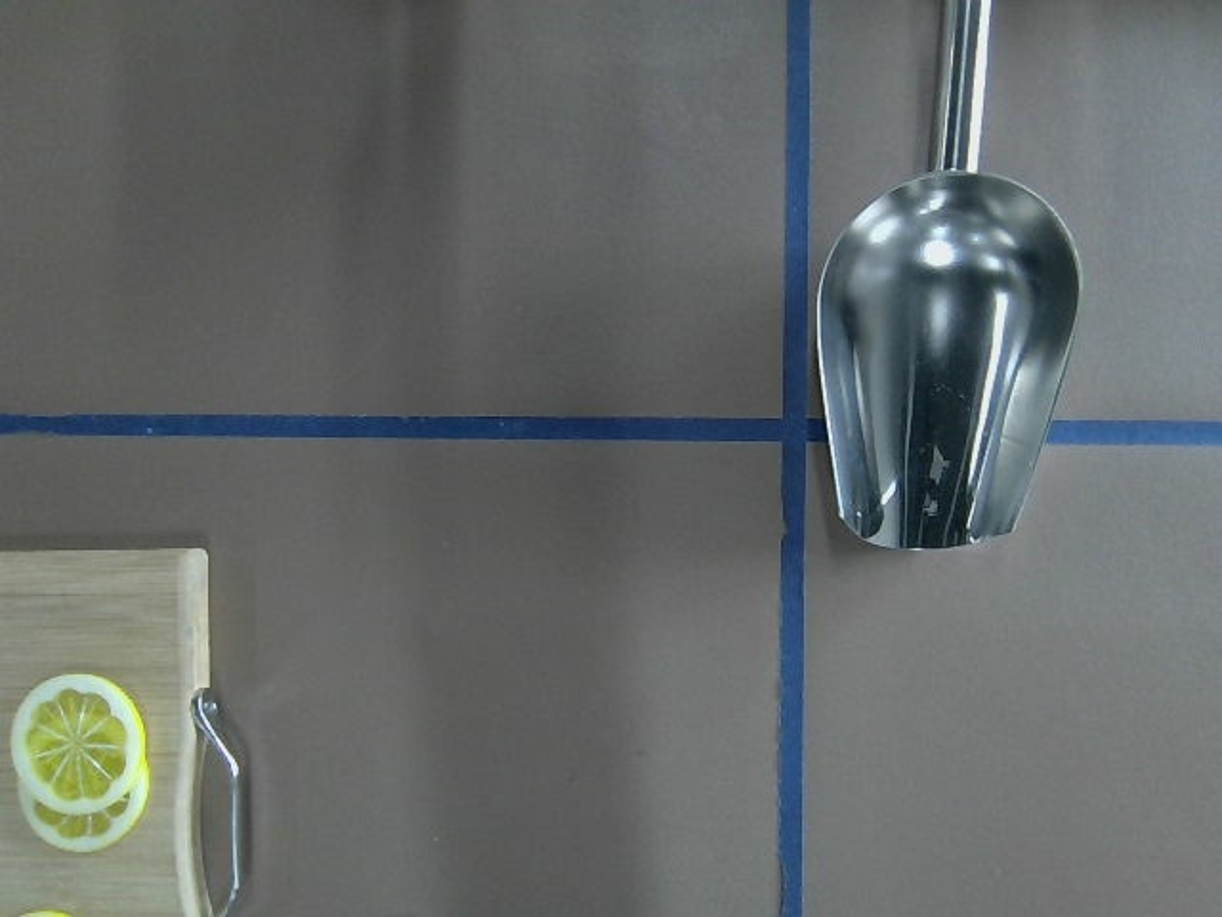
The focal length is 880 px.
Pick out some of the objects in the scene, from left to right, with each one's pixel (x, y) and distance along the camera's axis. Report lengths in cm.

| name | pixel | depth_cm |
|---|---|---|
| yellow lemon slice | [79, 740] | 37.6 |
| yellow lemon slice | [96, 831] | 37.6 |
| wooden tray | [136, 618] | 38.5 |
| metal scoop | [948, 306] | 34.6 |

